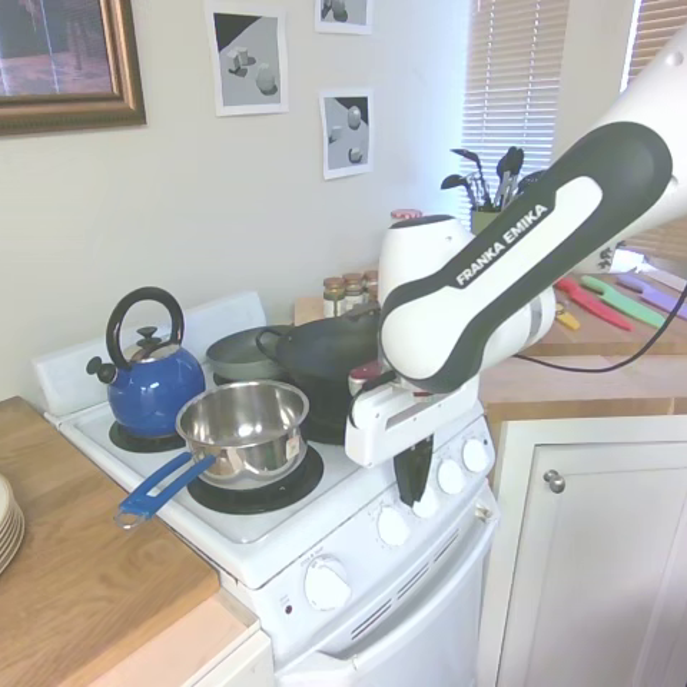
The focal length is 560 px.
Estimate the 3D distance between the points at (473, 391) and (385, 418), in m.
0.156
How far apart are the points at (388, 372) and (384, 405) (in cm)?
4.0
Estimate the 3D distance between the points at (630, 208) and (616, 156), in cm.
3.3
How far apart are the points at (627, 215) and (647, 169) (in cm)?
2.8
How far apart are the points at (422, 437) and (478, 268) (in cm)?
28.6
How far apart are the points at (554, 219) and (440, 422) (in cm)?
33.7
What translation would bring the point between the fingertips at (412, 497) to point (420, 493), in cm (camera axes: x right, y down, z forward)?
0.6, -0.8, -1.1
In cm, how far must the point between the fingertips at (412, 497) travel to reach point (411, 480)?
4.1
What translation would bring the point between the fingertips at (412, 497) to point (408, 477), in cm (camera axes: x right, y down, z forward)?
-1.2, -3.1, -2.6
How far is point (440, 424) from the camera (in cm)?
66.2
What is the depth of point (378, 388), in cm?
60.0
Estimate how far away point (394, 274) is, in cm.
57.1
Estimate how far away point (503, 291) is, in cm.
40.8
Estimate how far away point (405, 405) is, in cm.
61.2
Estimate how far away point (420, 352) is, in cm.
45.9
